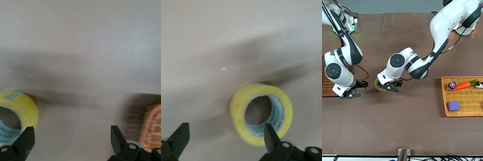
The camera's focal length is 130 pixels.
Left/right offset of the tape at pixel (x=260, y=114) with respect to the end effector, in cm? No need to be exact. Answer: Right: 7 centimeters.
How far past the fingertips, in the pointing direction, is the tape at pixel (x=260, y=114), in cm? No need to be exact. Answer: 11 centimeters.
